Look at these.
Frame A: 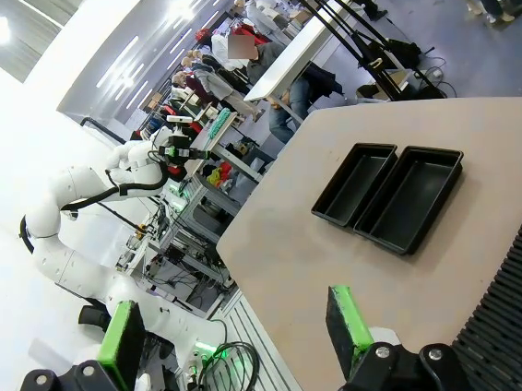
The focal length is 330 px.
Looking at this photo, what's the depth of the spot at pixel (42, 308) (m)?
3.00 m.

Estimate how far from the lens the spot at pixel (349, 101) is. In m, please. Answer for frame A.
3.09 m.

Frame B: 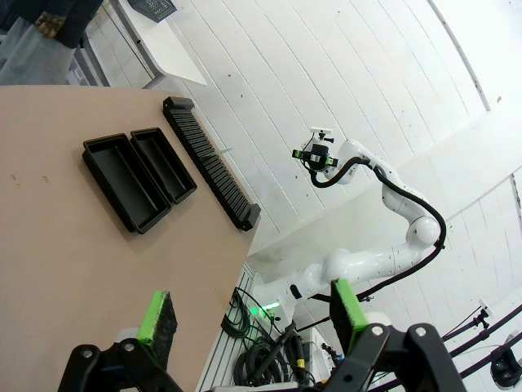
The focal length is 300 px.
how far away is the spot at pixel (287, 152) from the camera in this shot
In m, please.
1.98 m.

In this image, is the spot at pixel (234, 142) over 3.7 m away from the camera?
No.

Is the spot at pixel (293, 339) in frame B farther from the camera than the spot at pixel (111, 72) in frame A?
No.

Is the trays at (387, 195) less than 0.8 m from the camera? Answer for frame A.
Yes.

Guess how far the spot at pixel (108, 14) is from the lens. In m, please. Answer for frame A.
3.49 m.

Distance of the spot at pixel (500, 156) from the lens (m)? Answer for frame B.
1.61 m.

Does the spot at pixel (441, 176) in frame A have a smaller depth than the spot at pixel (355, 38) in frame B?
Yes.

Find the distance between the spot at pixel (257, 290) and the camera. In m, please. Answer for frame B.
1.06 m.

